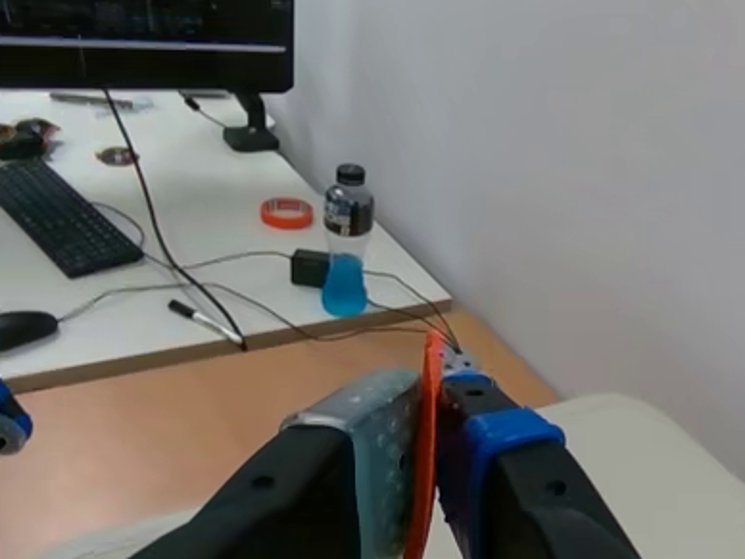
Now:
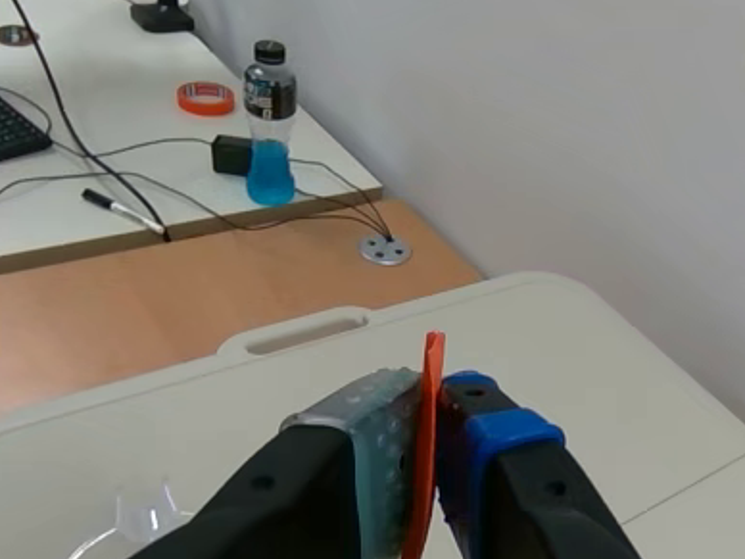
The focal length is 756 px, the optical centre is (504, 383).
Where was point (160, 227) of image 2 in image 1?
[238, 337]
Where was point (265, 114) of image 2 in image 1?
[343, 231]
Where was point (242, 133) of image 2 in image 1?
[320, 247]
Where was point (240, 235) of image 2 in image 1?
[313, 345]
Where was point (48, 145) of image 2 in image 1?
[140, 257]
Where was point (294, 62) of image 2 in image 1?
[373, 184]
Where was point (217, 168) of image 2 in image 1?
[295, 280]
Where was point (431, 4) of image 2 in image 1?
[506, 131]
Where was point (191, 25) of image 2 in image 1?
[276, 145]
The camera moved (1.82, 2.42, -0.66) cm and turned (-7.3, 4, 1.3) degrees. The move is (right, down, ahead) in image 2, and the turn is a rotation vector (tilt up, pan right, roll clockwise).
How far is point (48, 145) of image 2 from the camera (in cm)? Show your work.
Same point in image 1: (140, 257)
Lens distortion: too large to triangulate
Estimated depth ≈ 107.0 cm
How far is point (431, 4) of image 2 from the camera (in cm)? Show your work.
Same point in image 1: (506, 131)
Lens distortion: small
Without the rotation = (506, 131) rotated by (7.3, -4, -1.3) degrees = (445, 18)
Shift in x = 445 - 431 = 14 px
Pixels from centre = 445 - 504 = -59 px
Depth = (focal length * move right - pixels from centre * move ahead) / shift = (756 * 1.82 - (-59) * (-0.66)) / 14 = (1375.92 - 38.94) / 14 = 1336.98 / 14 = 95.5 cm
